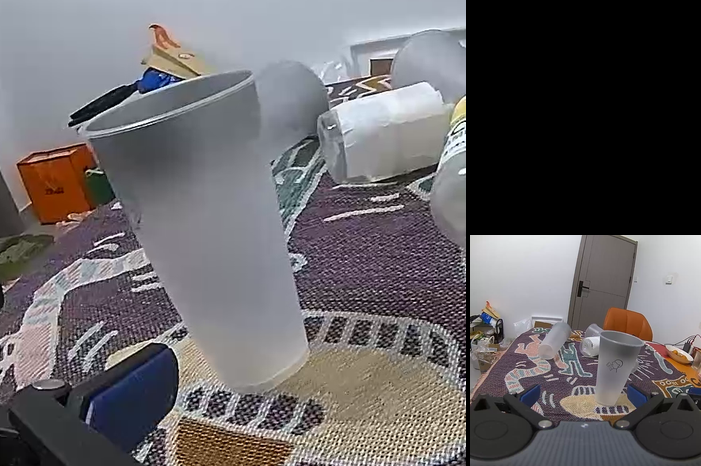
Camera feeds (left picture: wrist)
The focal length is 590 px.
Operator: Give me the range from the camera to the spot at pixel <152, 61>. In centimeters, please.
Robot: 215.5 cm
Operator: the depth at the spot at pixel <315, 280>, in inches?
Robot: 14.6 in
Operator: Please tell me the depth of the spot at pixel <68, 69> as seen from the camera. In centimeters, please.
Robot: 245.2 cm
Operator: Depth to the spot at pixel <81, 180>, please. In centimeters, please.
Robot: 261.1 cm
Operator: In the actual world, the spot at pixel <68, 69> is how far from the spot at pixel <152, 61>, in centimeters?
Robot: 51.8 cm
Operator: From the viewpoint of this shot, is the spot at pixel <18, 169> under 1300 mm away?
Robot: nope
